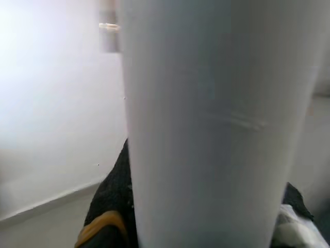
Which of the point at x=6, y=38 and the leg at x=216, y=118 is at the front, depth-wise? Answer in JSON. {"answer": "leg at x=216, y=118"}
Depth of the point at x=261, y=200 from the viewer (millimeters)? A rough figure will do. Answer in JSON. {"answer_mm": 54}
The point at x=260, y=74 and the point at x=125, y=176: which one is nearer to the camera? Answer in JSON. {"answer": "point at x=260, y=74"}
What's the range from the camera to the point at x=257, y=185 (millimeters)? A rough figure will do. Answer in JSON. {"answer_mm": 52}
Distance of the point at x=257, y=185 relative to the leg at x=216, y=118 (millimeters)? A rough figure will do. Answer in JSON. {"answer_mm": 21}
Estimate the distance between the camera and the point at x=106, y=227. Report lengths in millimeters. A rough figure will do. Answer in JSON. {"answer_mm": 56}
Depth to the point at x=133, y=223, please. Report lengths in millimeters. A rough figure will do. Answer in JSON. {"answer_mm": 61}
